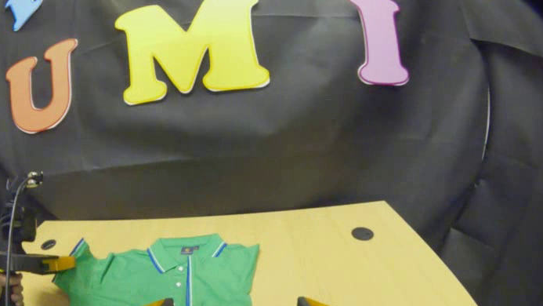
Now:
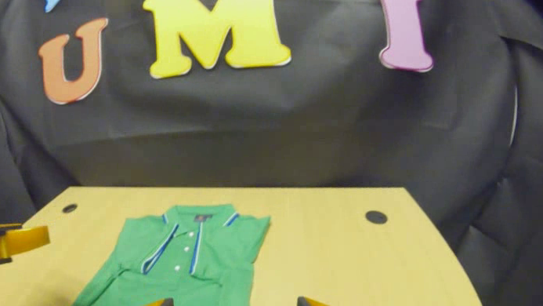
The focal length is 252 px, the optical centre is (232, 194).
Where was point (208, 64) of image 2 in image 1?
[184, 88]
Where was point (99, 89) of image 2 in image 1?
[69, 117]
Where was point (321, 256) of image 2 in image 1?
[316, 279]
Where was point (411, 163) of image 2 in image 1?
[390, 177]
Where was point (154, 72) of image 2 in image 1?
[128, 98]
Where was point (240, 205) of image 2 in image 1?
[225, 233]
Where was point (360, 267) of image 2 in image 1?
[355, 287]
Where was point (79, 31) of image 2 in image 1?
[47, 53]
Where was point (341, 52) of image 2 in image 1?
[319, 70]
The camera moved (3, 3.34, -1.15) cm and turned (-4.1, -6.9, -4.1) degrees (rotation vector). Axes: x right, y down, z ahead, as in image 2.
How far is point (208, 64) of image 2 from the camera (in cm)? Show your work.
Same point in image 1: (184, 88)
Lens distortion: too large to triangulate
Depth ≈ 52.1 cm
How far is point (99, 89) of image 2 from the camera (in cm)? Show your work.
Same point in image 1: (69, 117)
Lens distortion: too large to triangulate
Depth ≈ 57.8 cm
